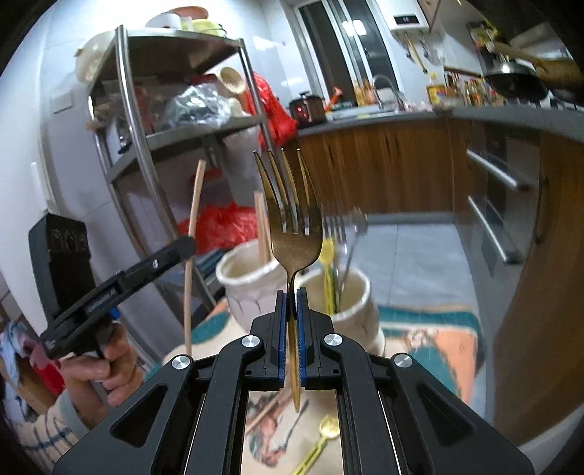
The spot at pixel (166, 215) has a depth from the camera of 494 millimetres.
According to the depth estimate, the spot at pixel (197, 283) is 573 millimetres from the camera.
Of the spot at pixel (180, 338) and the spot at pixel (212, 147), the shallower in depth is the spot at pixel (180, 338).
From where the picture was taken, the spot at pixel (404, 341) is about 246 millimetres away.
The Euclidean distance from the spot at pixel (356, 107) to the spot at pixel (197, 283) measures 1930 millimetres.
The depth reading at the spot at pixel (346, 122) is 1319 millimetres.
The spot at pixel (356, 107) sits 1732 millimetres from the camera.
